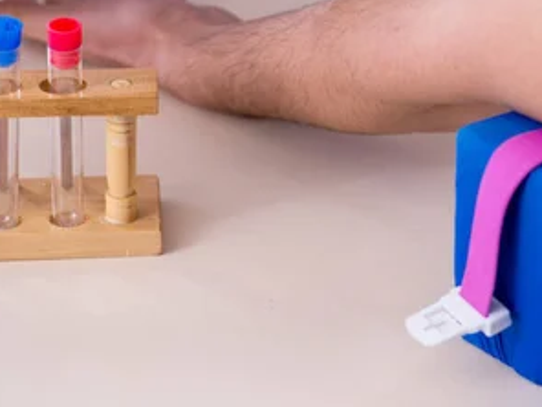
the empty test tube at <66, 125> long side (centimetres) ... 10
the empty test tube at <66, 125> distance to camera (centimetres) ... 108
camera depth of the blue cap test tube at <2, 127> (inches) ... 43
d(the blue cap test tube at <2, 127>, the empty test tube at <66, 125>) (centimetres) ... 3
